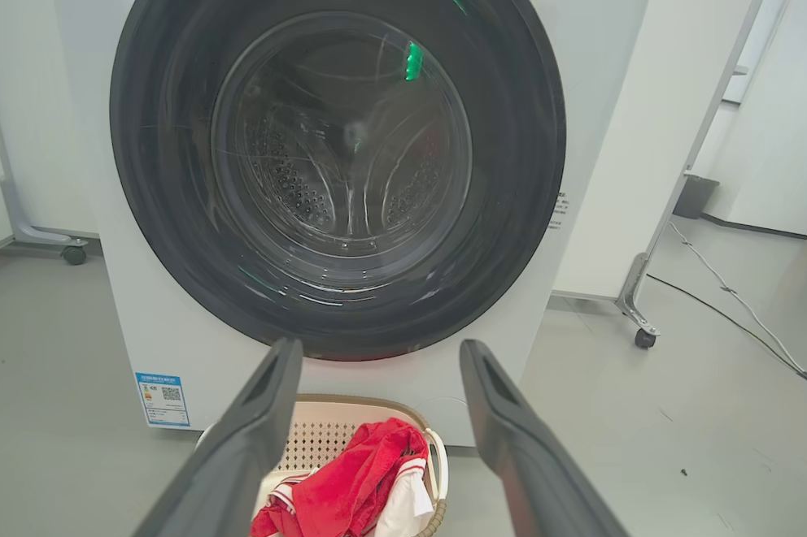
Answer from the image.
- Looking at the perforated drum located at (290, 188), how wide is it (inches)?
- ~11 in
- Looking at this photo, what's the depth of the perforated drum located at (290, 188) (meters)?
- ~0.49 m
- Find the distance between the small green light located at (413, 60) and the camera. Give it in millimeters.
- ~392 mm
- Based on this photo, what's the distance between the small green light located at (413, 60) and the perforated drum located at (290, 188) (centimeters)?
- ~20 cm
